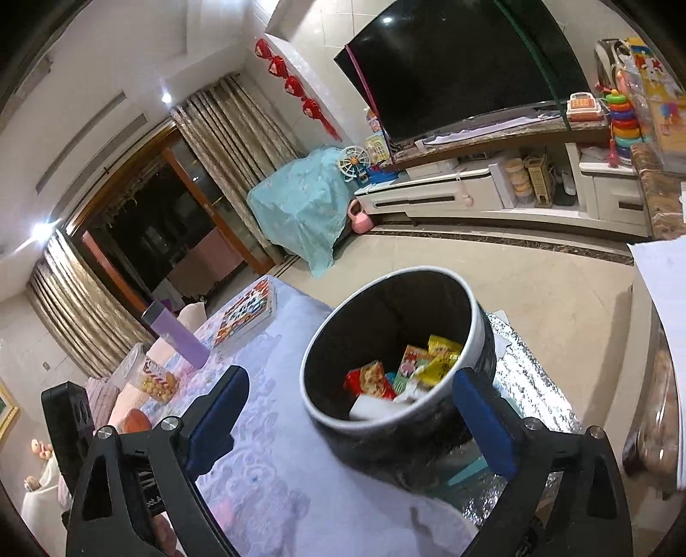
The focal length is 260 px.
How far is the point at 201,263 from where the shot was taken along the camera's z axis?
136.35 inches

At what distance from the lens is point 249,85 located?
2145 millimetres

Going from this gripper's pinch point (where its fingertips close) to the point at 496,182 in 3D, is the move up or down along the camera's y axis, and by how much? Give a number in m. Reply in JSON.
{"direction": "up", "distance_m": 0.519}

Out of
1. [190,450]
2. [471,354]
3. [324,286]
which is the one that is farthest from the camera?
[324,286]

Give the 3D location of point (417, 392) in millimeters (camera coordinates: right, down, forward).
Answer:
(70, 99, 247)

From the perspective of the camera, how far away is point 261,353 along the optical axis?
0.437 metres

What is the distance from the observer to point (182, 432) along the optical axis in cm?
6.5

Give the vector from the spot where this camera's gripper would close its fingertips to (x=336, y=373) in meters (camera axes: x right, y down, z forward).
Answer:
(-0.015, 0.057, 0.173)

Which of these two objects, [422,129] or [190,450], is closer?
[190,450]

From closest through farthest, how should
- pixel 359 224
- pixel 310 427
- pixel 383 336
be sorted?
1. pixel 310 427
2. pixel 383 336
3. pixel 359 224

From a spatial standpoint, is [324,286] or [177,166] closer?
[324,286]

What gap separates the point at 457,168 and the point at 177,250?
11.796 ft

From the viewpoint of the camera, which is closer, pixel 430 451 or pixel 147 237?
pixel 430 451

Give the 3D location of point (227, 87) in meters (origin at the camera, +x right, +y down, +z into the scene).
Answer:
(-1.341, -2.306, 2.027)

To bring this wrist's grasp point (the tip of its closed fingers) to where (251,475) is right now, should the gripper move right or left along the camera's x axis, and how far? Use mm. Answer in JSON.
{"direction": "left", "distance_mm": 114}

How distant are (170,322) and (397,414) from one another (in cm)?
55.4

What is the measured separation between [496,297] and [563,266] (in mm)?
295

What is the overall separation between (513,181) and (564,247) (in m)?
0.352

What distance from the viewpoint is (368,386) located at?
11.44 inches

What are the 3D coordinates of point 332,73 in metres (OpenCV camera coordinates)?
(-0.119, -1.669, 1.474)

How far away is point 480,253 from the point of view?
106.6 cm

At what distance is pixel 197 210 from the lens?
3.089m

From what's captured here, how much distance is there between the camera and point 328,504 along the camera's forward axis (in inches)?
6.68

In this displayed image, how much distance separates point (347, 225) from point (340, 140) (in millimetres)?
750

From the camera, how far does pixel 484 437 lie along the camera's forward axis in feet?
0.259

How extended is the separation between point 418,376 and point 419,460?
9.4 centimetres

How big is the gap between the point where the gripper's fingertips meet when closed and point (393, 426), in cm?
8.9
